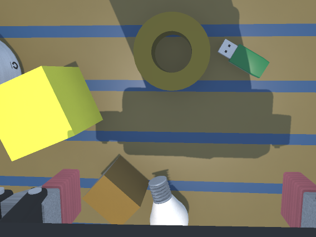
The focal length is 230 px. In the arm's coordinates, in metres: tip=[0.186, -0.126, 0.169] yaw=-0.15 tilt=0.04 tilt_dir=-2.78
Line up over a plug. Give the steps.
Plug: at (243, 58)
Going straight down, the gripper lands at: (184, 138)
Offset right in the picture: about 0.048 m
Offset up in the picture: about 0.071 m
Picture right, in the arm's axes = (cos(yaw), sin(yaw)) = (cos(-0.15), sin(-0.15)) = (0.989, -0.149)
Picture up, in the arm's axes = (-sin(yaw), cos(yaw)) = (0.149, 0.989)
Move = offset right * picture right + offset up * picture up = 0.048 * (0.989, -0.149) + 0.071 * (0.149, 0.989) = (0.058, 0.063) m
New position = tip + move = (0.186, -0.126) + (0.058, 0.063) = (0.244, -0.063) m
Distance to move = sqrt(0.058^2 + 0.063^2) = 0.086 m
Lined up before moving (within 0.02 m)? 0.086 >= 0.02, so no
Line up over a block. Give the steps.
Block: at (118, 192)
Going straight down, the gripper lands at: (184, 138)
Offset right in the picture: about -0.049 m
Offset up in the picture: about -0.032 m
Picture right, in the arm's axes = (cos(yaw), sin(yaw)) = (cos(-0.15), sin(-0.15)) = (0.989, -0.149)
Picture up, in the arm's axes = (-sin(yaw), cos(yaw)) = (0.149, 0.989)
Move = offset right * picture right + offset up * picture up = -0.049 * (0.989, -0.149) + (-0.032) * (0.149, 0.989) = (-0.053, -0.024) m
New position = tip + move = (0.186, -0.126) + (-0.053, -0.024) = (0.133, -0.150) m
Distance to move = sqrt((-0.053)^2 + (-0.024)^2) = 0.058 m
Lined up before moving (within 0.02 m)? 0.058 >= 0.02, so no
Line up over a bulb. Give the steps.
Bulb: at (166, 205)
Going straight down, the gripper lands at: (184, 138)
Offset right in the picture: about -0.014 m
Offset up in the picture: about -0.051 m
Picture right, in the arm's axes = (cos(yaw), sin(yaw)) = (cos(-0.15), sin(-0.15)) = (0.989, -0.149)
Picture up, in the arm's axes = (-sin(yaw), cos(yaw)) = (0.149, 0.989)
Move = offset right * picture right + offset up * picture up = -0.014 * (0.989, -0.149) + (-0.051) * (0.149, 0.989) = (-0.021, -0.048) m
New position = tip + move = (0.186, -0.126) + (-0.021, -0.048) = (0.165, -0.174) m
Distance to move = sqrt((-0.021)^2 + (-0.048)^2) = 0.052 m
Lined up before moving (within 0.02 m)? 0.052 >= 0.02, so no
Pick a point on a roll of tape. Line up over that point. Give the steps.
Roll of tape: at (164, 29)
Going straight down, the gripper lands at: (184, 138)
Offset right in the picture: about -0.016 m
Offset up in the picture: about 0.092 m
Picture right, in the arm's axes = (cos(yaw), sin(yaw)) = (cos(-0.15), sin(-0.15)) = (0.989, -0.149)
Picture up, in the arm's axes = (-sin(yaw), cos(yaw)) = (0.149, 0.989)
Move = offset right * picture right + offset up * picture up = -0.016 * (0.989, -0.149) + 0.092 * (0.149, 0.989) = (-0.002, 0.093) m
New position = tip + move = (0.186, -0.126) + (-0.002, 0.093) = (0.184, -0.033) m
Distance to move = sqrt((-0.002)^2 + 0.093^2) = 0.093 m
Lined up before moving (within 0.02 m)? 0.093 >= 0.02, so no
